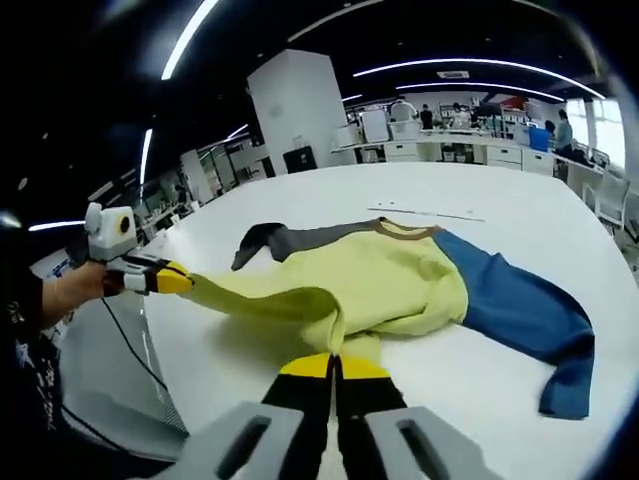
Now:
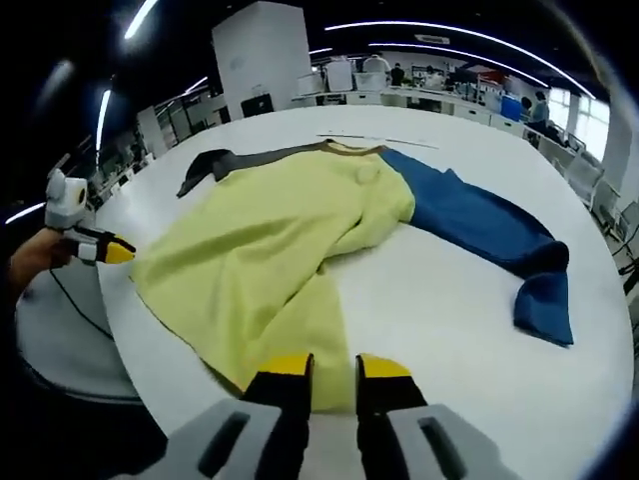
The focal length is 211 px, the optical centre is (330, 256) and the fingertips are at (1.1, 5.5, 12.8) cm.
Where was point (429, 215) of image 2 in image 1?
[481, 313]
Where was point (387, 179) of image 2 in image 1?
[441, 269]
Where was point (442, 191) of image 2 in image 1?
[492, 281]
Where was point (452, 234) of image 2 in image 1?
[500, 333]
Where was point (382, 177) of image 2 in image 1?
[437, 266]
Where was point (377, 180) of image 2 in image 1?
[432, 270]
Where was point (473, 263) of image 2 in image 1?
[514, 358]
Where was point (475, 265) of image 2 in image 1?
[515, 360]
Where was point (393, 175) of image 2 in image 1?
[447, 264]
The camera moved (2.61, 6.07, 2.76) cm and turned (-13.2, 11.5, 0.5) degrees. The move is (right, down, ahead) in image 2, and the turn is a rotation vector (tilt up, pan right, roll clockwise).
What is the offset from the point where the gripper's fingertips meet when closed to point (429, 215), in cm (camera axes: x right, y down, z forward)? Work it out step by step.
Same point in image 1: (481, 313)
Lens distortion: too large to triangulate
Estimated depth: about 20.1 cm
Right of the camera: about 10.5 cm
Down from the camera: about -4.3 cm
From the fingertips = (right, down, depth) - fingertips = (10.5, -4.3, 20.1) - (1.1, 5.5, 12.8) = (9.4, -9.8, 7.3) cm
Between the fingers? no
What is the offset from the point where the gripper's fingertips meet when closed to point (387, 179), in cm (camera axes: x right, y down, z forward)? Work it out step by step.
Same point in image 1: (441, 269)
Lens distortion: too large to triangulate
Estimated depth: about 24.4 cm
Right of the camera: about 7.2 cm
Down from the camera: about -9.7 cm
From the fingertips = (right, down, depth) - fingertips = (7.2, -9.7, 24.4) - (1.1, 5.5, 12.8) = (6.1, -15.2, 11.6) cm
Between the fingers? no
